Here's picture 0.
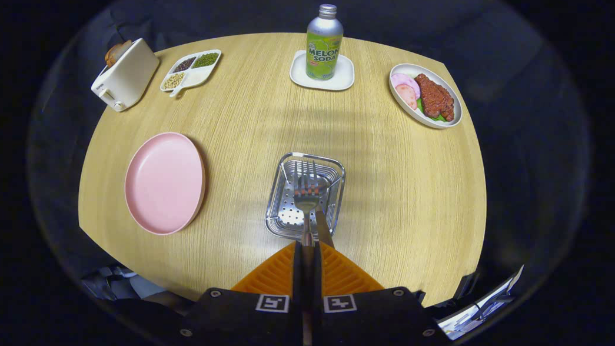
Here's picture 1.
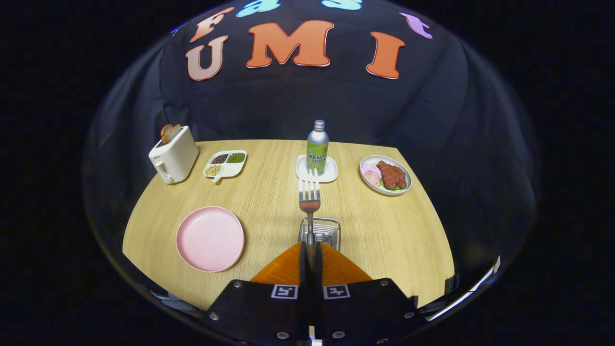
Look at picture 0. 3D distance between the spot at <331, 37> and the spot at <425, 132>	27.2 centimetres
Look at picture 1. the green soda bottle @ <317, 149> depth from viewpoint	42.2 centimetres
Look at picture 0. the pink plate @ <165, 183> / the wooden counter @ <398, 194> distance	41.6 centimetres
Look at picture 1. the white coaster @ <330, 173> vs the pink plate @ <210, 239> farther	the white coaster
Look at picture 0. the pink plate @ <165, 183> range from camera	28.9 centimetres
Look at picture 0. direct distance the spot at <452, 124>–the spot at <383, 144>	16.1 centimetres
